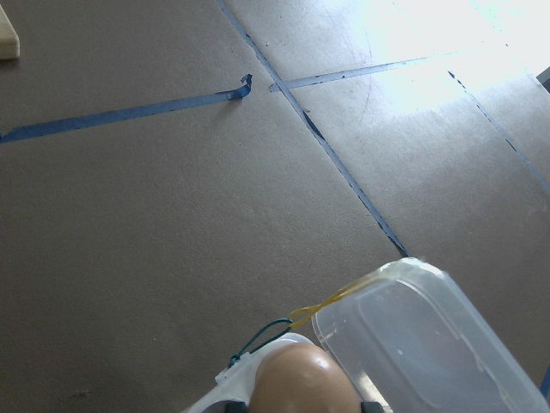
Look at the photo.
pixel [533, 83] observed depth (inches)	36
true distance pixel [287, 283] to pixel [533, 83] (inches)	36
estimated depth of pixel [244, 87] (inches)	15
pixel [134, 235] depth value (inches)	10
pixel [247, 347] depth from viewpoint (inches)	10
